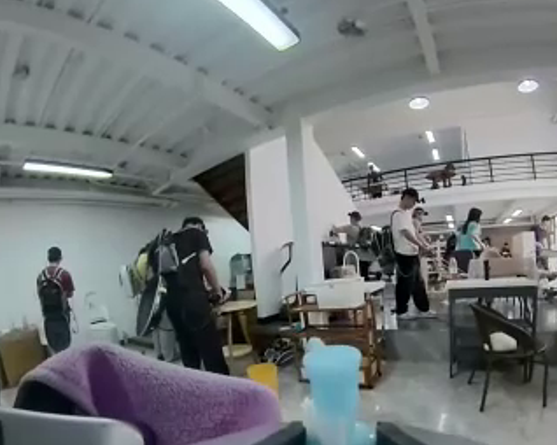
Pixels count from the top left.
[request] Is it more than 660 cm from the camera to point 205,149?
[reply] no
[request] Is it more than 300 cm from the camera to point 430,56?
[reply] no
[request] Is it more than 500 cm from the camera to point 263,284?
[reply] no
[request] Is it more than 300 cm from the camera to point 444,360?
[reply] no
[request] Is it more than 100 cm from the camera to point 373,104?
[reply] yes
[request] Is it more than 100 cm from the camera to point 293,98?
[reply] yes
